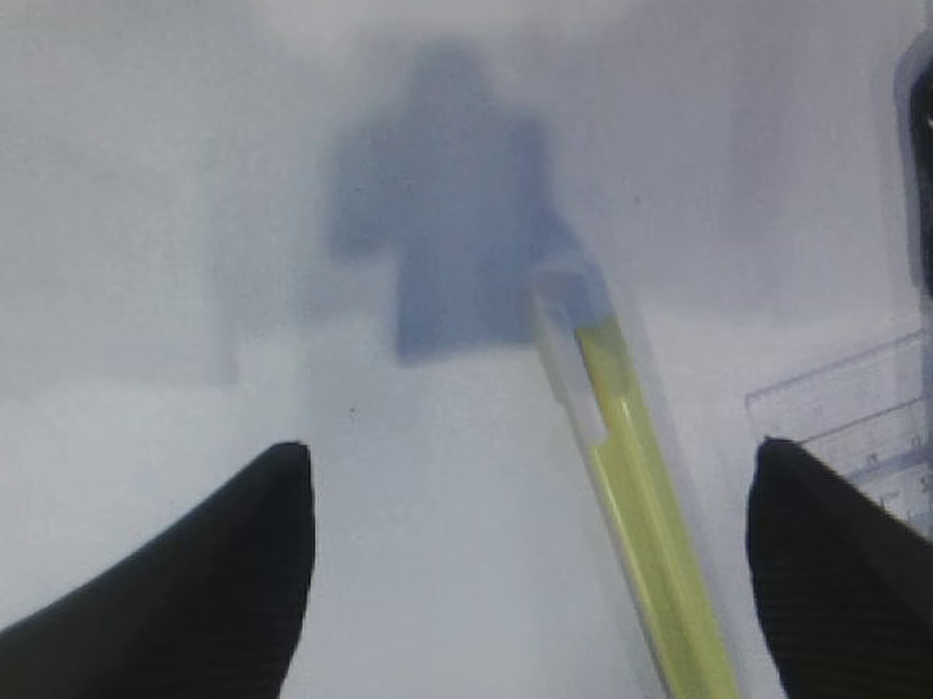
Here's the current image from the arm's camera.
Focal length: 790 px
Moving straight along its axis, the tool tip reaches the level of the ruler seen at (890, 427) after 5.1 centimeters.
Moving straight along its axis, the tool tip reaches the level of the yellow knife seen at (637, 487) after 3.5 centimeters.
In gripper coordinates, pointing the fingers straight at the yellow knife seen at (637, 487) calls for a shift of 2.2 centimeters to the right and 2.3 centimeters down.
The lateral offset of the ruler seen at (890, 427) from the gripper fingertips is 7.8 centimeters to the right.
